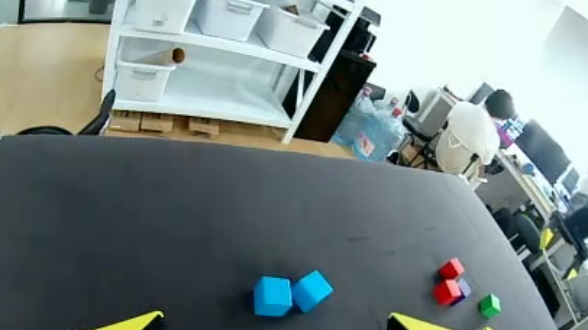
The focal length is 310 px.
If this shot were printed on clear film and looked at from the front, would the red cube at <449, 293> appear on the right or left of the blue cube at <271, 290>?
(a) right
(b) left
(a) right
Suppose a pointer is wrongly resting on the blue cube at <271, 290> instead of the red cube at <449, 293>. To fix it, should it slide left or right in the picture?
(a) left
(b) right
(b) right
If the gripper always grabs whichever remaining object is closest to the camera, would it grab the small green cube at <490, 307> earlier than the blue cube at <271, 290>?
(a) no
(b) yes
(a) no
To move the small green cube at <490, 307> farther from the middle of the picture, which way would it have to go, right or left?
(a) right
(b) left
(a) right
Sweeping sideways from the photo's centre, which direction gets you to the small green cube at <490, 307> before you hit the edge, right or left?
(a) left
(b) right
(b) right
